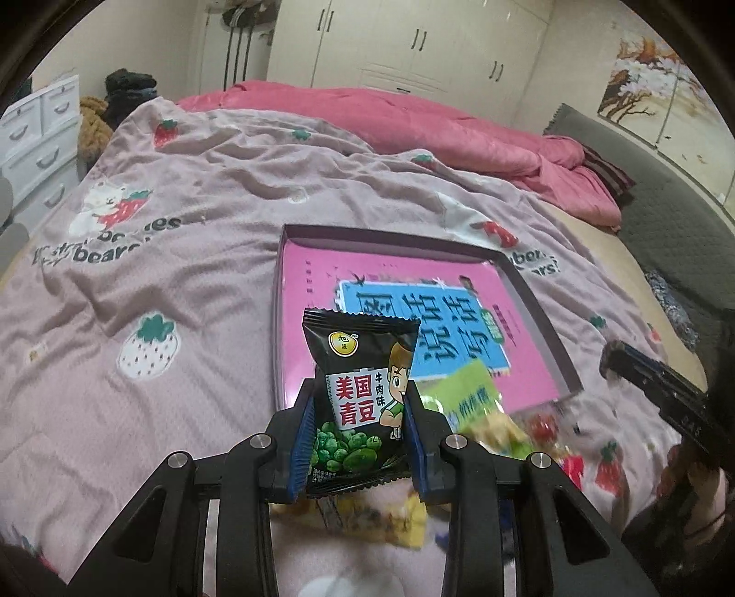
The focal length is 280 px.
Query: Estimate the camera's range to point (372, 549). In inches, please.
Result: 5.4 inches
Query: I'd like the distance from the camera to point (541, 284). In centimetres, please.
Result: 36.7 centimetres
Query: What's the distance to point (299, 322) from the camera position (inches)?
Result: 9.5 inches
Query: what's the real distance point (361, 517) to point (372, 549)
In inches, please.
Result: 1.3 inches
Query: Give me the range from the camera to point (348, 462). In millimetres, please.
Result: 92 millimetres
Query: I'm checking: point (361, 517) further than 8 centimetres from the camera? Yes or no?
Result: yes
